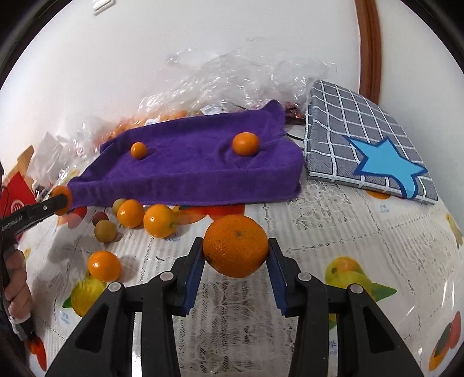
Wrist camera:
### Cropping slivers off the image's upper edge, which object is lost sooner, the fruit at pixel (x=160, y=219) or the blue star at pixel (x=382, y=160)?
the blue star

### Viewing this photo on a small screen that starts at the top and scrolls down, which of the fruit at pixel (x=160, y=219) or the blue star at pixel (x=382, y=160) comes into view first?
the blue star

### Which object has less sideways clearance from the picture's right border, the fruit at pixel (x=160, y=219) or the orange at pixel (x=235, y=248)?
the orange

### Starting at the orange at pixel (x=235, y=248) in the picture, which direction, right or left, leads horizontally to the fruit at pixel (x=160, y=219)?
left

